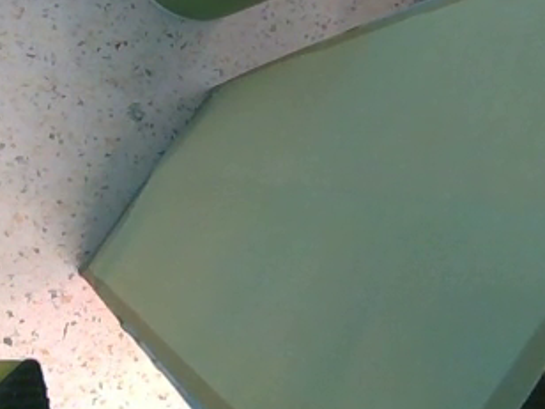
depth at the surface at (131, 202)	308 millimetres.
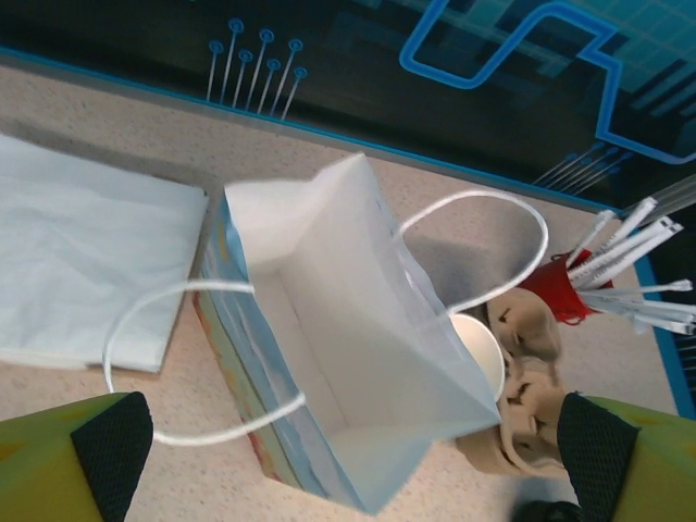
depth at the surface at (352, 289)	375 millimetres.
